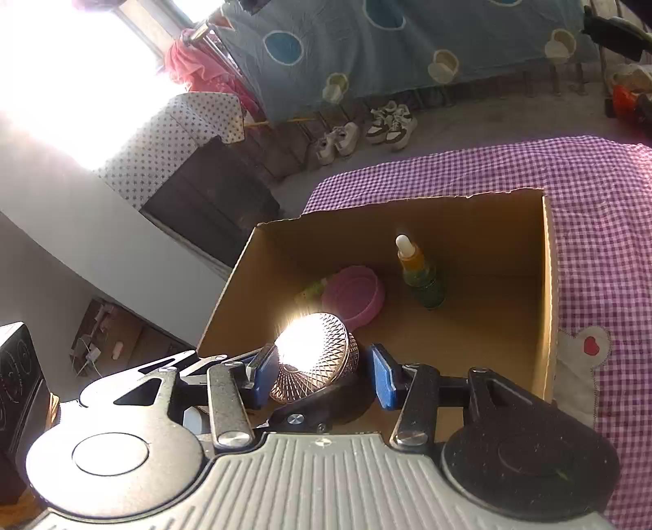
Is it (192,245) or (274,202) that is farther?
(274,202)

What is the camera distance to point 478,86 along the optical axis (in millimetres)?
1054

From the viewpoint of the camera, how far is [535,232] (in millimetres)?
187

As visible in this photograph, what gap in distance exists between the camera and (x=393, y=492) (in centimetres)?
4.2

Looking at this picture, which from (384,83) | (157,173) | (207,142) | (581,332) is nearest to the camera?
(581,332)

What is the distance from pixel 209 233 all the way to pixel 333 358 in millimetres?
1106

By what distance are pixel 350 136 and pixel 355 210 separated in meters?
1.30

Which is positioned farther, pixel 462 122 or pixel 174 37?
pixel 174 37

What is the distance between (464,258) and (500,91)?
1.33m

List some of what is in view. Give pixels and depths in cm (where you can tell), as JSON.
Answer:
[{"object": "purple checked tablecloth", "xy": [602, 228]}, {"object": "box", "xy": [546, 285]}, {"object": "lid", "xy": [313, 358], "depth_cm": 12.7}]

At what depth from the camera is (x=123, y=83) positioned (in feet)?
3.83

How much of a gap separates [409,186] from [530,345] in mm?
268

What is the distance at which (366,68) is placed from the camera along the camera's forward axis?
1137 millimetres

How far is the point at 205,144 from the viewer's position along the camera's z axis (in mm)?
973

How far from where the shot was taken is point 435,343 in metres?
0.26

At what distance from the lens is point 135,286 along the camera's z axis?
2.672 ft

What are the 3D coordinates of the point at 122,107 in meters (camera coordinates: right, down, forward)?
(-1.016, -0.867, 1.114)

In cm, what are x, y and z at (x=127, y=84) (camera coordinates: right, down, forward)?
(-110.7, -110.0, 118.8)
